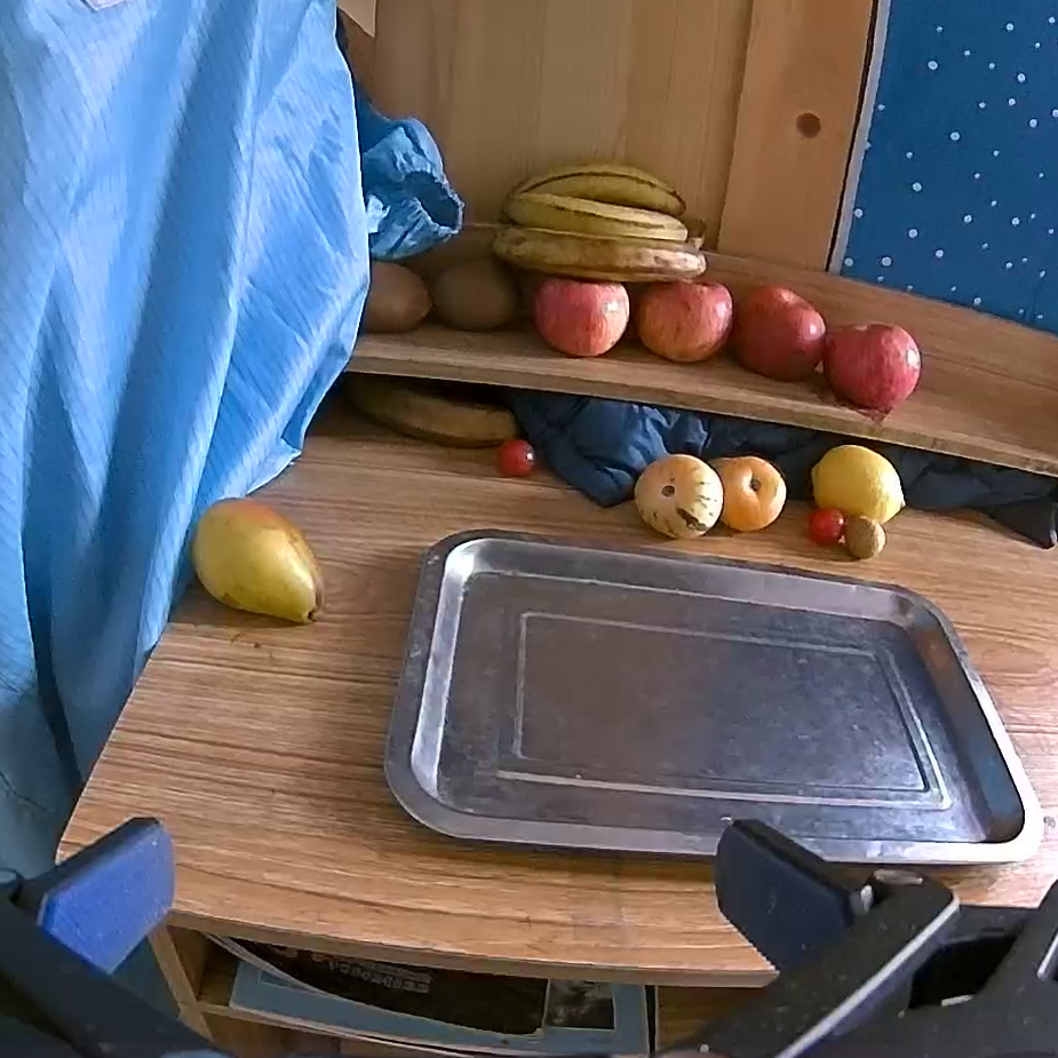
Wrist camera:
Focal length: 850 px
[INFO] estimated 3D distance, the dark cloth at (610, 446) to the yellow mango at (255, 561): 25.3 cm.
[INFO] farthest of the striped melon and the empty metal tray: The striped melon.
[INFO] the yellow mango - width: 6.6 cm.
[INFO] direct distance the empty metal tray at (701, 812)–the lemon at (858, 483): 28.5 cm.
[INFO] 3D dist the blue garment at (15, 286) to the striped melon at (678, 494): 36.7 cm.
